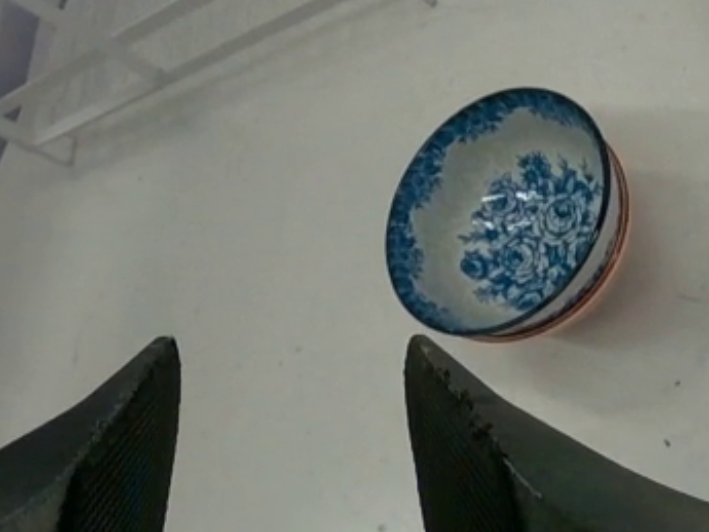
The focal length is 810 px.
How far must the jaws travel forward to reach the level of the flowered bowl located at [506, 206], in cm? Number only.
18.5
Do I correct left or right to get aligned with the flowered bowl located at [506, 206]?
right
